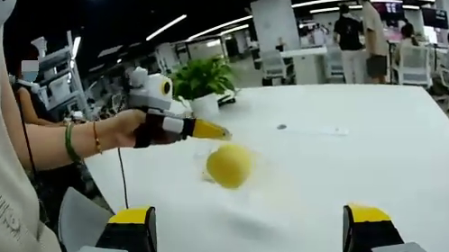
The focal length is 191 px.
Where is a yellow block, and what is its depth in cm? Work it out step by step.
Pixel: (228, 166)
Edge pixels: (209, 155), (250, 175)
Size in pixels = √((250 - 209)² + (175 - 155)²) = 46 px
True size ≈ 7.5 cm
Depth = focal length · true size / size in pixels = 191 · 7.5 / 46 = 31.1 cm
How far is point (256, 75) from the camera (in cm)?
540.0
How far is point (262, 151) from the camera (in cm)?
59.8
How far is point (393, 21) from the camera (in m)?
2.16
